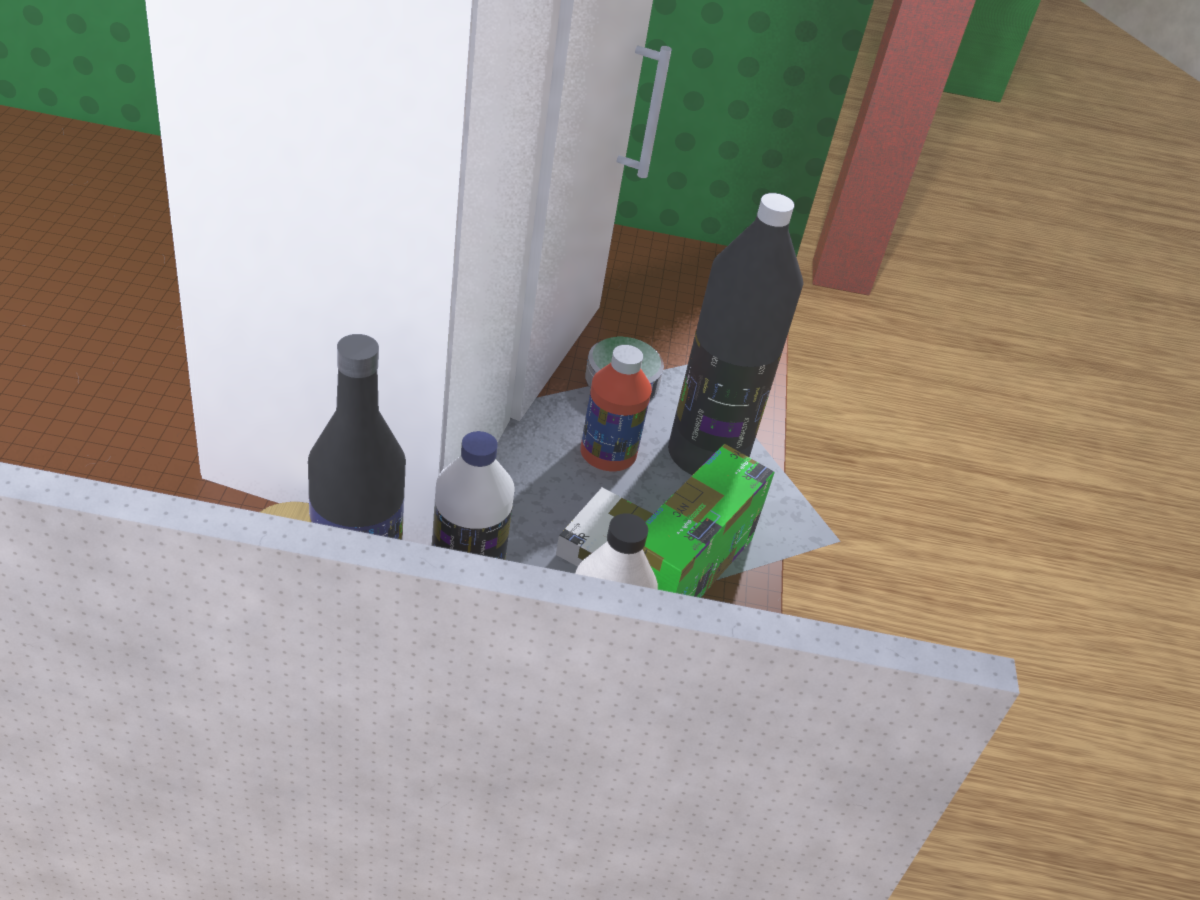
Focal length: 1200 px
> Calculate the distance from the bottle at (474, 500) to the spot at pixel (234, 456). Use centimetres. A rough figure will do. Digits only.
27
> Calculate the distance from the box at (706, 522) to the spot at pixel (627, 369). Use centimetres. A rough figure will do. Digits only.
19
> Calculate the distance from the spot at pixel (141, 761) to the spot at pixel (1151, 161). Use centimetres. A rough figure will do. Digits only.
338
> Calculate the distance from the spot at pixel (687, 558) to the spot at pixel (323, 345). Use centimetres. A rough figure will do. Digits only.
36
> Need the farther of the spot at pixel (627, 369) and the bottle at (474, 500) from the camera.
spot at pixel (627, 369)
